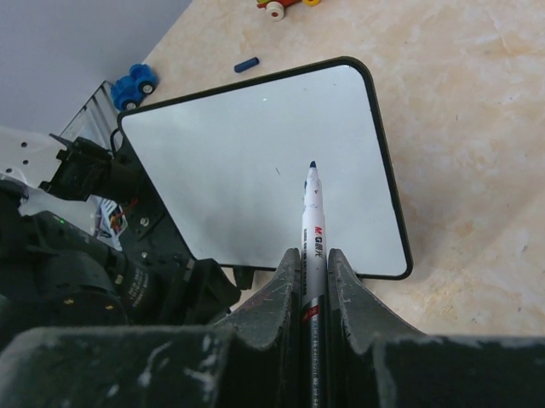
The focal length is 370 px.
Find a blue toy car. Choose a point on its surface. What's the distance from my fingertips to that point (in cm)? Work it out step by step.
Where the fingertips would meet: at (319, 257), depth: about 14.9 cm
Blue toy car: at (136, 84), depth: about 66.8 cm
Forward = object depth - fingertip depth = 66.8 - 14.9 = 51.9 cm
Right of the fingertips: about -34.8 cm
Down from the fingertips: about -24.4 cm
Distance = sqrt(forward^2 + right^2 + down^2) = sqrt(51.9^2 + (-34.8)^2 + (-24.4)^2) = 67.1 cm
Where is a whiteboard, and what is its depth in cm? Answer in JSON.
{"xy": [226, 142], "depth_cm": 35.4}
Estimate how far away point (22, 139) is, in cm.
44.7
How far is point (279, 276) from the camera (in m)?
0.107
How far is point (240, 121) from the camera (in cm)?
33.3
